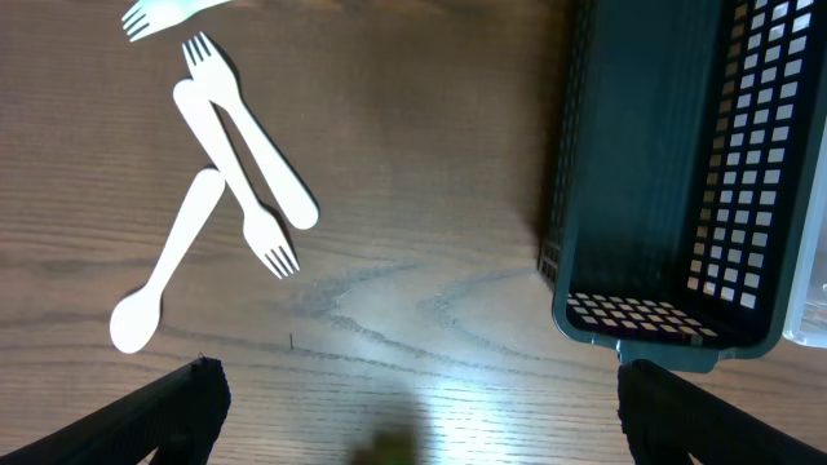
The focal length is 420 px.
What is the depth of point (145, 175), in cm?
31.1
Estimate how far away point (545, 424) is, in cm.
32.9
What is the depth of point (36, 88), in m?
0.31
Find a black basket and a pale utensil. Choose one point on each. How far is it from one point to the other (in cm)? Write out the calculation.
Black basket: pixel (695, 110), depth ≈ 30.2 cm
Pale utensil: pixel (213, 76), depth ≈ 30.3 cm
Difference in the image plane ≈ 35.1 cm
Depth difference = 30.3 − 30.2 = 0.1 cm
Total distance = √(difference in the image plane² + depth difference²) = √(35.1² + 0.1²) = 35.1 cm
